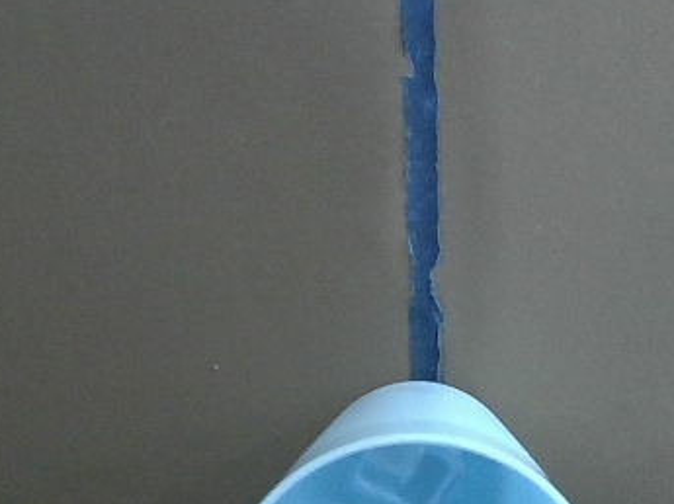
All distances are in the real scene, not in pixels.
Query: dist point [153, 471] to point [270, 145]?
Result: approx. 99 mm
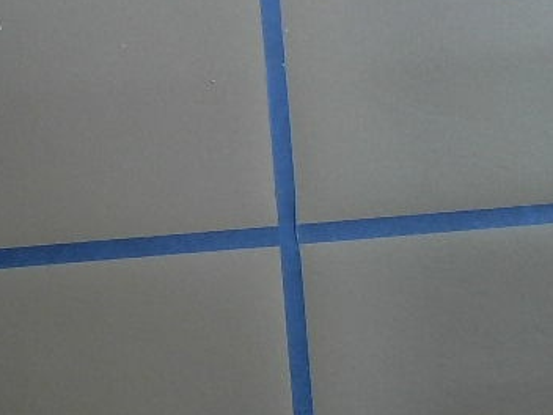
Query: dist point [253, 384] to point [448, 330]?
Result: approx. 100 mm
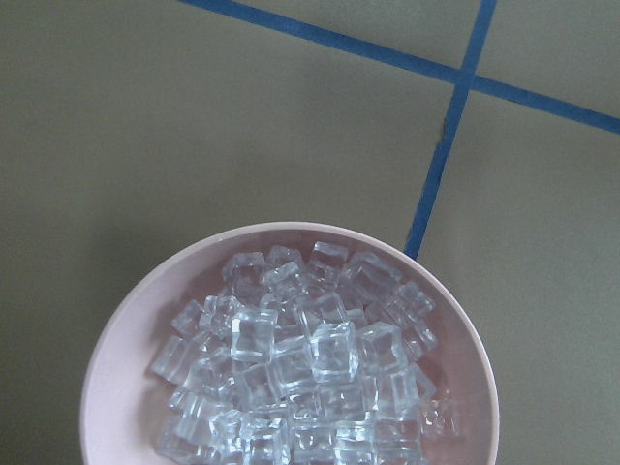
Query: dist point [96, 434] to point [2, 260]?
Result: approx. 159 mm
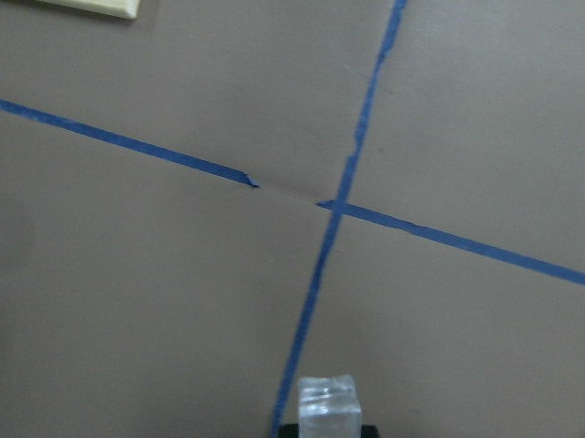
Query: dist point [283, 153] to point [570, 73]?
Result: approx. 247 mm
